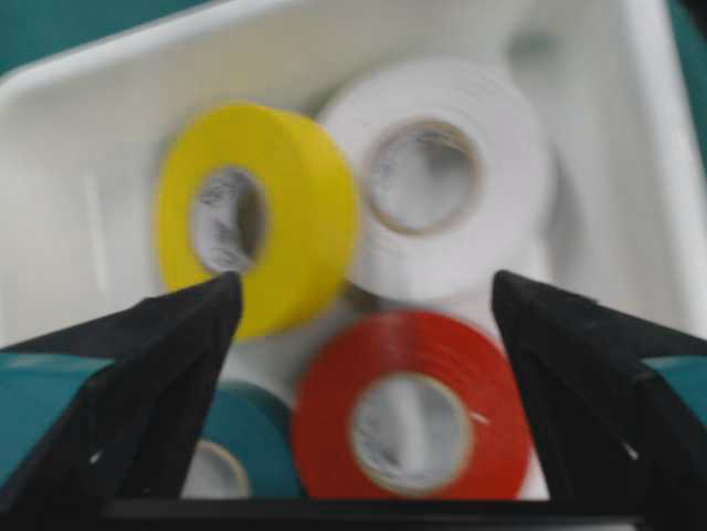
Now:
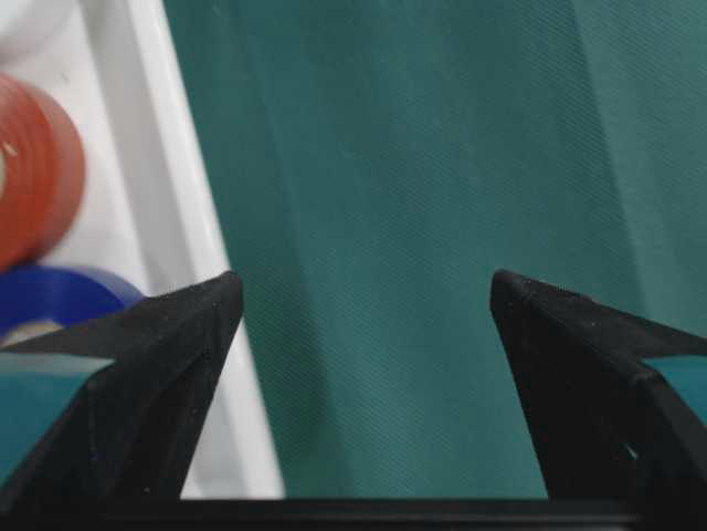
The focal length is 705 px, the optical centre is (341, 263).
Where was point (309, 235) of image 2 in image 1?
out of view
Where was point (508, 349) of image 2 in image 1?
on the gripper
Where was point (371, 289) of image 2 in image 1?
out of view
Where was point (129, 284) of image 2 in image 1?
out of view
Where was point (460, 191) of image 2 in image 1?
out of view
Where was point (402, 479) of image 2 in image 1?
out of view
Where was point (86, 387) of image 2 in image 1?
on the gripper
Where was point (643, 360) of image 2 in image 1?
on the gripper
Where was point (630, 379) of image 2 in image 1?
on the gripper
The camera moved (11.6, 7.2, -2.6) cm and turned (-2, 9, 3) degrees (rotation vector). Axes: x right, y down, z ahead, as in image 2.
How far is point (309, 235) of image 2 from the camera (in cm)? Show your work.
Match in image 1: out of view, so can't triangulate
Depth ≈ 23.7 cm
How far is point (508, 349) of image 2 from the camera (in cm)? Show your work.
Match in image 1: it moves with the camera, so can't triangulate
Depth ≈ 15.1 cm
